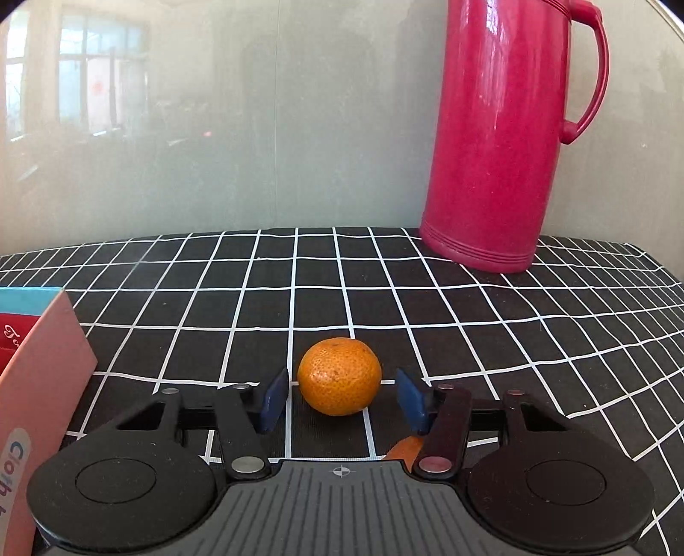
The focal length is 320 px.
Estimate depth: point <88, 136>.
[A] 17.1 cm
[B] 64.6 cm
[C] 26.6 cm
[D] 41.4 cm
Answer: C
Estimate depth: point <192, 94>.
[A] 27.1 cm
[B] 46.2 cm
[C] 15.9 cm
[D] 9.3 cm
Answer: A
Estimate depth: point <252, 462>.
[A] 6.1 cm
[B] 8.6 cm
Answer: A
Estimate depth: point <455, 77>.
[A] 14.4 cm
[B] 36.3 cm
[C] 22.9 cm
[D] 57.7 cm
Answer: C
Estimate depth: point <225, 143>.
[A] 66.1 cm
[B] 30.9 cm
Answer: B
Estimate depth: point <316, 164>.
[A] 33.6 cm
[B] 16.3 cm
Answer: A
I'd like the distance from the camera to point <163, 362>.
[A] 33.1 cm
[B] 17.2 cm
Answer: B
